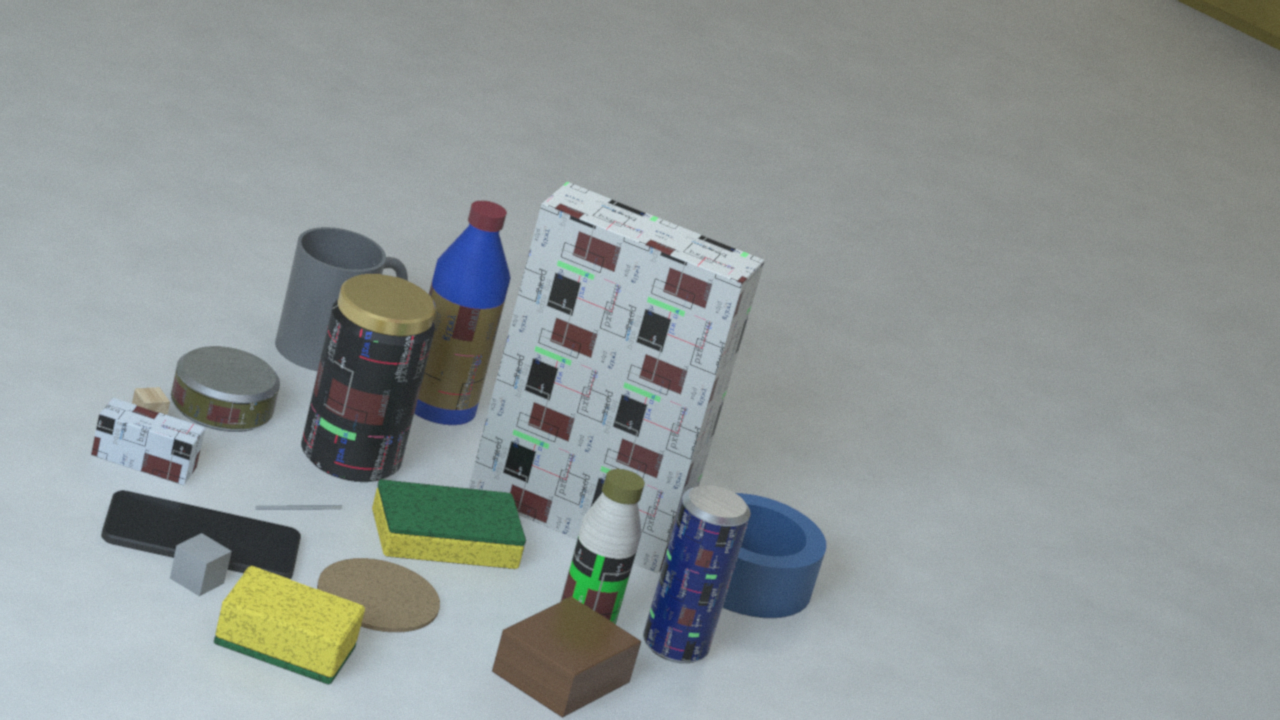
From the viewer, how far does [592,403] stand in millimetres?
2865

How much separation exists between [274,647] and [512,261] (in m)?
0.752

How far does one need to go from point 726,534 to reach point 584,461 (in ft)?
0.634

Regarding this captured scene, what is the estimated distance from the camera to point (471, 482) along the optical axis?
115.47 inches

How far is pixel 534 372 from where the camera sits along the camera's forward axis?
2.874 m

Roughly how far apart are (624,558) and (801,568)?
0.186 meters

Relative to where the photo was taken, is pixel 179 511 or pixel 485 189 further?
pixel 485 189

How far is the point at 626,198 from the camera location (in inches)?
137.72

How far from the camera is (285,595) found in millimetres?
2671

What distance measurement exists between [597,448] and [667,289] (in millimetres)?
155

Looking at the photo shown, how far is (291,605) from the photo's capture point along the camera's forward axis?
2.662m

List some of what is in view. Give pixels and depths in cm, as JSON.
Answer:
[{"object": "bottle", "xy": [607, 546], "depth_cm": 273.8}]

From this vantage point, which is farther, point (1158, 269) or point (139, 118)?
point (1158, 269)

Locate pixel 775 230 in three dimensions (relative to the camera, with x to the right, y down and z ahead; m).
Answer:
(0.131, -0.125, 3.517)

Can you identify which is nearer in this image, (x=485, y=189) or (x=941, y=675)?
(x=941, y=675)

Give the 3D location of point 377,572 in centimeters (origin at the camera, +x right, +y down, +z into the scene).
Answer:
(-20.2, 16.3, 279.4)

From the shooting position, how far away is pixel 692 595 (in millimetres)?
2760

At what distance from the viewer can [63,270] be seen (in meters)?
3.101
